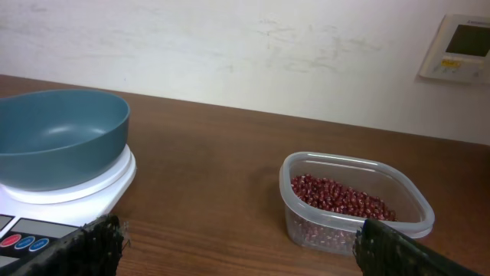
sideways move to the bowl at (63, 126) (millimetres): 262 to the left
left/right shift for the scale at (41, 215) (millimetres): 217 to the left
end effector to the scale at (41, 215) axial (millimetres): 133
